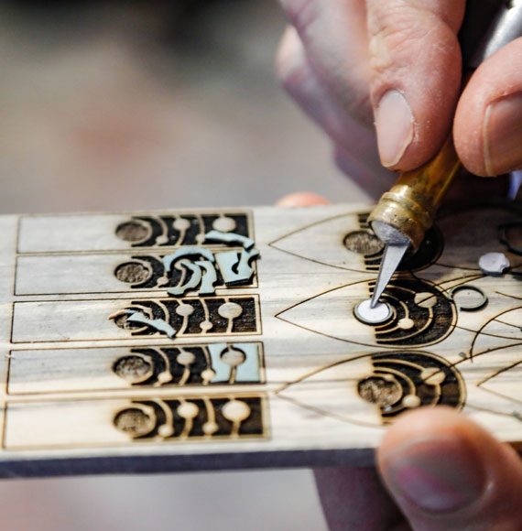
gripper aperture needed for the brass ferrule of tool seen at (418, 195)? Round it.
0.01 m

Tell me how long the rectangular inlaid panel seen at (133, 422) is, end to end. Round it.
0.04 m

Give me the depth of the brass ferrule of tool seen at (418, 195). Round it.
0.22 m

